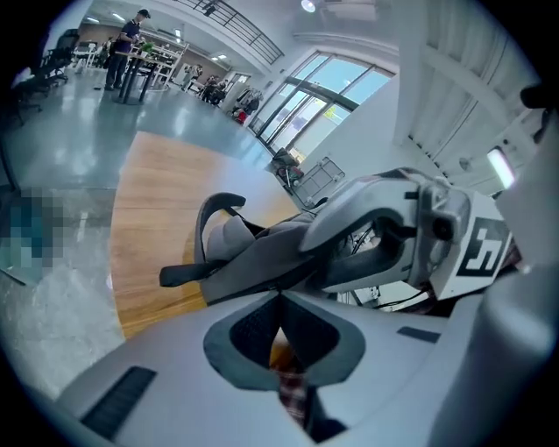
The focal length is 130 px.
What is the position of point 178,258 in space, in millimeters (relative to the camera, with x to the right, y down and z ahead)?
(-243, 83, 266)

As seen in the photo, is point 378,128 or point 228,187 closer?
point 228,187

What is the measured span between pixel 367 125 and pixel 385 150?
0.731 meters

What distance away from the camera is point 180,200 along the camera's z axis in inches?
14.00

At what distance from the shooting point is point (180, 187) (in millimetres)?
381

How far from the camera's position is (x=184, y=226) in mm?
322

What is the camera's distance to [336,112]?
115.10 inches

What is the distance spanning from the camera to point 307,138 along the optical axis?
349.2 centimetres

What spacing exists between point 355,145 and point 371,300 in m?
3.418

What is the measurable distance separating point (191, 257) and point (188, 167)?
1.264ft

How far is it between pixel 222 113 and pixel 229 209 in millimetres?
6194

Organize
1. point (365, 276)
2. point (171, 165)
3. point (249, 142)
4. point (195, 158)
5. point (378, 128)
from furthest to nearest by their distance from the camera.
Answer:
1. point (249, 142)
2. point (378, 128)
3. point (195, 158)
4. point (171, 165)
5. point (365, 276)

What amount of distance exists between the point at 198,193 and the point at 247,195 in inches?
10.19

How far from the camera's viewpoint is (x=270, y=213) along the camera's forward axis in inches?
27.29

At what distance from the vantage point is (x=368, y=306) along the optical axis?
216.1 centimetres

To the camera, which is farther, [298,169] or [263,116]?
[263,116]

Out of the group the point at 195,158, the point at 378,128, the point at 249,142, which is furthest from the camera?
the point at 249,142

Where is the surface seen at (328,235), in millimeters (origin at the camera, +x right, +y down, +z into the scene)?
(42, 10, 109)

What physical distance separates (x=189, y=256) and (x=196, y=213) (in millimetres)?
148

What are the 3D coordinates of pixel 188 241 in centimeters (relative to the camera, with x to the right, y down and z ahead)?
(-24.1, 4.7, 30.9)

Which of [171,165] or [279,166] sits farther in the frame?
[279,166]

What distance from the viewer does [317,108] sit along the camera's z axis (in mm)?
3222

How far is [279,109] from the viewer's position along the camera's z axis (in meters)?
3.949
